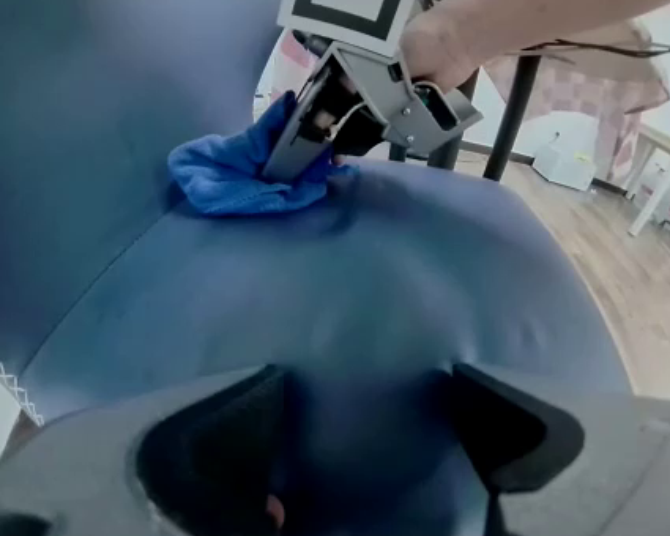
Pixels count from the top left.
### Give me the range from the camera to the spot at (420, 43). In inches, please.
4.4 inches.

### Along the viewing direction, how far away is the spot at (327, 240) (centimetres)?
17.1 centimetres.

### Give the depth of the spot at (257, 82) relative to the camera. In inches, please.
10.6 inches.

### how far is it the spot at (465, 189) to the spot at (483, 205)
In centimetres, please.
3.8 centimetres.

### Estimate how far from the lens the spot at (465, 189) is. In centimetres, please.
24.7 centimetres.

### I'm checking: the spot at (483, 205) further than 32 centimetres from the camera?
Nope.

